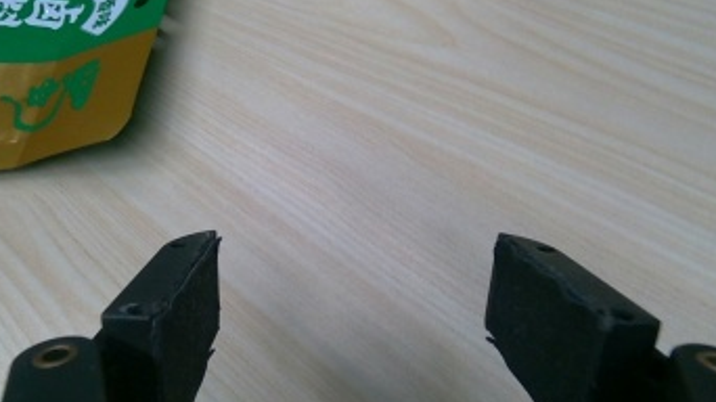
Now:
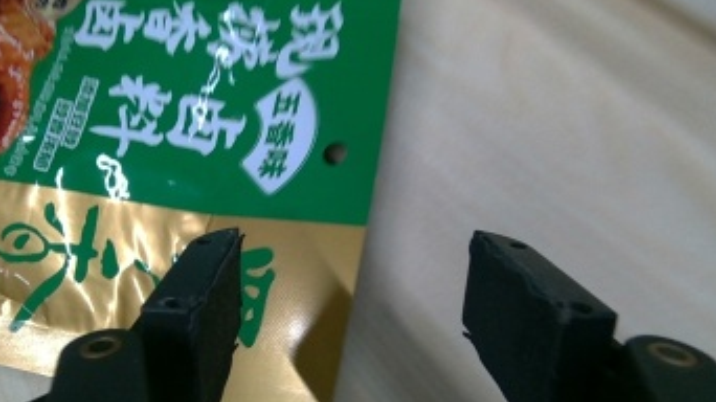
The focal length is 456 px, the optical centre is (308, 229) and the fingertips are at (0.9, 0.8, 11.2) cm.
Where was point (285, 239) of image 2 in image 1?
[108, 52]
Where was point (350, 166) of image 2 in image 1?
[151, 5]
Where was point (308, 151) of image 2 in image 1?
[124, 7]
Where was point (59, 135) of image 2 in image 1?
out of view
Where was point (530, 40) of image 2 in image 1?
out of view
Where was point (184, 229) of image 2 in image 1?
[40, 72]
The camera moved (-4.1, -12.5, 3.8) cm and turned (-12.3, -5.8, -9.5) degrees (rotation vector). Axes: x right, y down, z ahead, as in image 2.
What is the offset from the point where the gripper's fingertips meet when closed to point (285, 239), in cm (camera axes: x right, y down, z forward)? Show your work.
Same point in image 1: (108, 52)
Lens distortion: small
Corrected for the turn = (108, 52) rotated by (12.3, 5.8, 9.5) degrees = (183, -94)
Parallax in y = -94 − 239 = -333 px
Pixels from centre = -94 − 229 = -323 px
Depth = (focal length × move down − pixels from centre × move ahead) / parallax = (456 × (-12.5) − (-323) × 3.8) / (-333) = (-5700 − (-1227.4)) / (-333) = -4472.6 / (-333) = 13.4 cm
Right of the camera = (x − centre x) × depth / focal length = (285 − 308) × 13.4 / 456 = -0.7 cm
Down from the camera = (y − centre y) × depth / focal length = (239 − 229) × 13.4 / 456 = 0.3 cm
From the fingertips = (right, down, depth) − fingertips = (-0.7, 0.3, 13.4) − (0.9, 0.8, 11.2) = (-1.6, -0.5, 2.2) cm
Between the fingers? no
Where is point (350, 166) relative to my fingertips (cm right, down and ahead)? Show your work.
Same point in image 1: (151, 5)
Lens distortion: small
Corrected for the turn = (151, 5) rotated by (12.3, 5.8, 9.5) degrees = (234, -147)
Parallax in y = -147 − 166 = -313 px
Pixels from centre = -147 − 229 = -376 px
Depth = (focal length × move down − pixels from centre × move ahead) / parallax = (456 × (-12.5) − (-376) × 3.8) / (-313) = (-5700 − (-1428.8)) / (-313) = -4271.2 / (-313) = 13.6 cm
Right of the camera = (x − centre x) × depth / focal length = (350 − 308) × 13.6 / 456 = 1.3 cm
Down from the camera = (y − centre y) × depth / focal length = (166 − 229) × 13.6 / 456 = -1.9 cm
From the fingertips = (right, down, depth) − fingertips = (1.3, -1.9, 13.6) − (0.9, 0.8, 11.2) = (0.4, -2.7, 2.4) cm
Between the fingers? no
